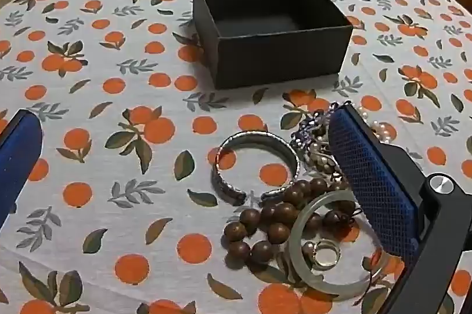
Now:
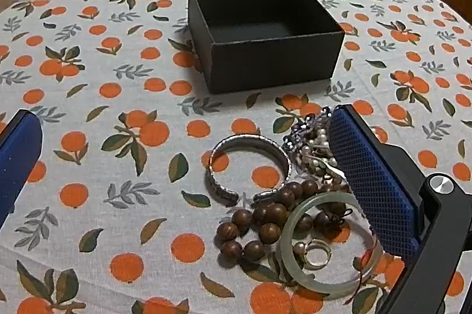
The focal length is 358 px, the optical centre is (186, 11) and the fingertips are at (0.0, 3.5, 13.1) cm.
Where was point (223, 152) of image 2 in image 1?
[230, 149]
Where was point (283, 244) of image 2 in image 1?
[291, 244]
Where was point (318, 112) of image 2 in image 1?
[326, 108]
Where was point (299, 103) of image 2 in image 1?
[307, 98]
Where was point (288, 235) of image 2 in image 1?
[297, 235]
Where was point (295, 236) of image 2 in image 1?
[304, 235]
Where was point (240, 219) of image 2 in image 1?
[247, 219]
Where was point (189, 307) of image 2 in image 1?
[196, 309]
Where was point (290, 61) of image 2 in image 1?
[297, 55]
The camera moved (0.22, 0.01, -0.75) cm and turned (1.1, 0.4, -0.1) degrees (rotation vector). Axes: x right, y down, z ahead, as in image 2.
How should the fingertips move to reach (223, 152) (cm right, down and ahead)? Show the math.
Same point in image 1: (230, 149)
Lens distortion: small
With the camera's turn undone = (230, 149) rotated by (-1.1, -0.4, 0.1) degrees = (228, 157)
Parallax in x = 228 - 223 = 5 px, too small to triangulate
Estimated depth: about 26.0 cm
Right of the camera: about 2.9 cm
Down from the camera: about 10.9 cm
From the fingertips = (right, down, depth) - fingertips = (2.9, 10.9, 26.0) - (0.0, 3.5, 13.1) = (2.9, 7.4, 12.9) cm
Is that point where the fingertips would close? no
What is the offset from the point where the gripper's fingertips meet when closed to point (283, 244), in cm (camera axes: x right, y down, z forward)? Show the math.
Same point in image 1: (291, 244)
Lens distortion: noticeable, but triangulation still works here
With the camera's turn undone = (291, 244) rotated by (-1.1, -0.4, 0.1) degrees = (289, 254)
Parallax in y = 254 - 244 = 10 px
Pixels from centre = 254 - 11 = 243 px
Depth = (focal length * move down - pixels from centre * move ahead) / parallax = (358 * 0.01 - 243 * (-0.75)) / 10 = (3.58 - (-182.25)) / 10 = 185.83 / 10 = 18.6 cm
Right of the camera: about 6.1 cm
Down from the camera: about 14.8 cm
From the fingertips = (right, down, depth) - fingertips = (6.1, 14.8, 18.6) - (0.0, 3.5, 13.1) = (6.1, 11.3, 5.5) cm
Is that point where the fingertips would close? no
